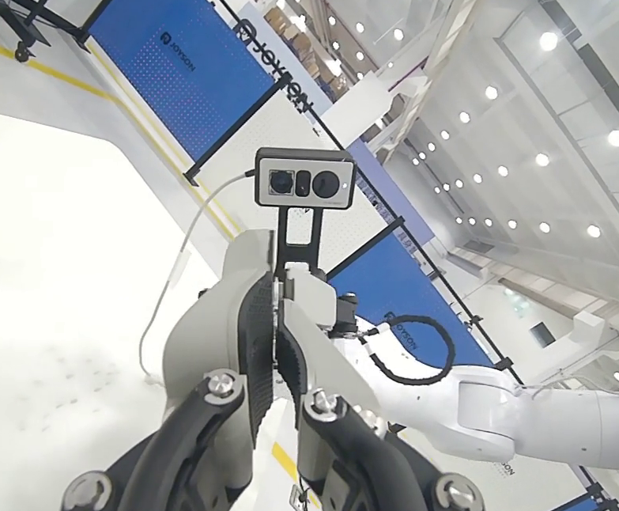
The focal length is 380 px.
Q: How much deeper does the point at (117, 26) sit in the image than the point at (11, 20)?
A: 0.87 m
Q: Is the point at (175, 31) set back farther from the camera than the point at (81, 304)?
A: yep
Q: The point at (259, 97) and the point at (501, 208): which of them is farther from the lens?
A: the point at (501, 208)
